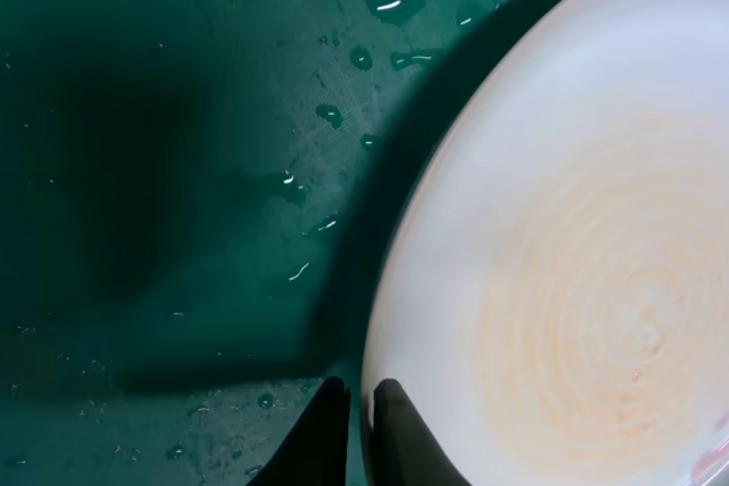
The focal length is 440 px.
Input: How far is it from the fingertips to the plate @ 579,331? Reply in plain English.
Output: The gap between the jaw tips and the plate @ 579,331 is about 2.6 inches.
